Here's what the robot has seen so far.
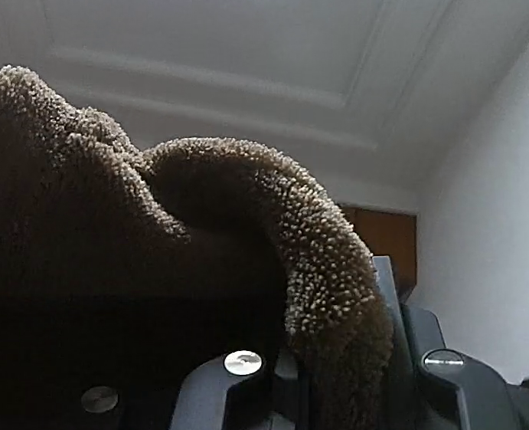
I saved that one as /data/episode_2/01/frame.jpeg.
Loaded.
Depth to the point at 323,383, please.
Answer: about 0.08 m
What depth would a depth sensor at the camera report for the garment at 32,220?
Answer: about 0.10 m
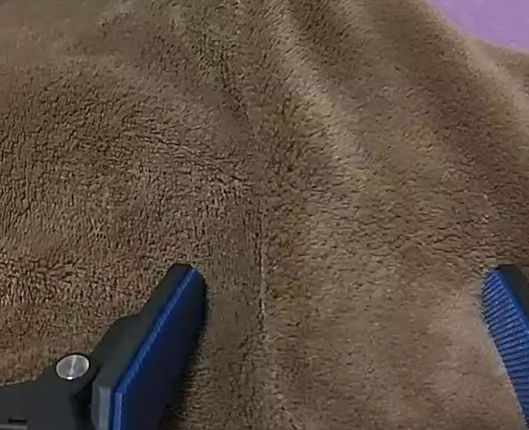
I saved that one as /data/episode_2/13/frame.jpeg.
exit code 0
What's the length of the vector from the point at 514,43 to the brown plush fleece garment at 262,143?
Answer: about 0.11 m
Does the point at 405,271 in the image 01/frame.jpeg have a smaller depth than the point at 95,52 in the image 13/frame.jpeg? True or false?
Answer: false
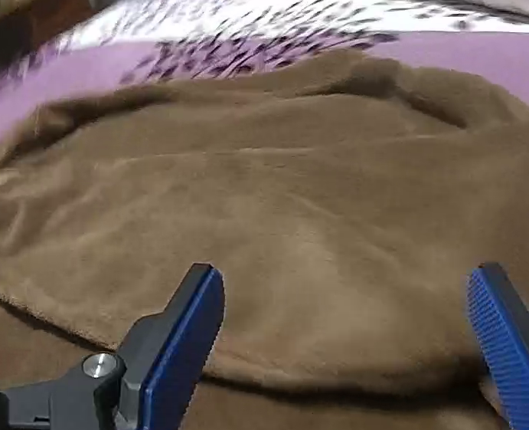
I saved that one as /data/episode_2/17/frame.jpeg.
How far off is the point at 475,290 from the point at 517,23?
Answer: about 0.43 m
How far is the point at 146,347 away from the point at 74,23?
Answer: about 2.22 m
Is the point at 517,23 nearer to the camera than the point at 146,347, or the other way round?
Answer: the point at 146,347
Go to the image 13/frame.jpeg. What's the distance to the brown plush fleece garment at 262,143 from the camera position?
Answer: about 0.11 m
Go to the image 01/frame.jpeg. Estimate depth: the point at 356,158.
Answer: about 3.25 m
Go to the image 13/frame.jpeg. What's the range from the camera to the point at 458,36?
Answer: about 0.12 m
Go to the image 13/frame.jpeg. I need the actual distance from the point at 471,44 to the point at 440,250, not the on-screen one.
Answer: about 0.07 m
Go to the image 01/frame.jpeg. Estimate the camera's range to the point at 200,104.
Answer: about 3.03 m
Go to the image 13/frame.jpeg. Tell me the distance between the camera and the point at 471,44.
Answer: about 0.12 m
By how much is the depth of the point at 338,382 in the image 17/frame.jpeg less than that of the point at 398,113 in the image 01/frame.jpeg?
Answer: 2.62 m
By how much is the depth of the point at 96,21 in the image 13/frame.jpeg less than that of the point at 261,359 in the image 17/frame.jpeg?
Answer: 0.04 m
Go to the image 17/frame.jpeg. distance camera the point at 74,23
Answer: about 1.93 m
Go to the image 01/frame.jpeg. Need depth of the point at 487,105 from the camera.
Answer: about 2.48 m
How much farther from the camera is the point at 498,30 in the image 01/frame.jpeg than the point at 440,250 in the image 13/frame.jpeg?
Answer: 1.97 m
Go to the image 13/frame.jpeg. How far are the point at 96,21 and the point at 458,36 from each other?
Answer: about 0.12 m
